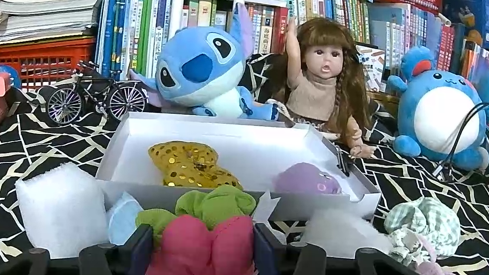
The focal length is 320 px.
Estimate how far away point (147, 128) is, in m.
0.483
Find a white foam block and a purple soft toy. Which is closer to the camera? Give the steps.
White foam block: pixel (62, 201), depth ≈ 21.0 cm
Purple soft toy: pixel (304, 176), depth ≈ 32.8 cm
Compare the depths: 21.0 < 32.8
Answer: white foam block
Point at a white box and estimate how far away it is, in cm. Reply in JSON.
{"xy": [257, 149], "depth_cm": 46.2}
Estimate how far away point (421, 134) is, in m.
0.500
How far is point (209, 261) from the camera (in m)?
0.141
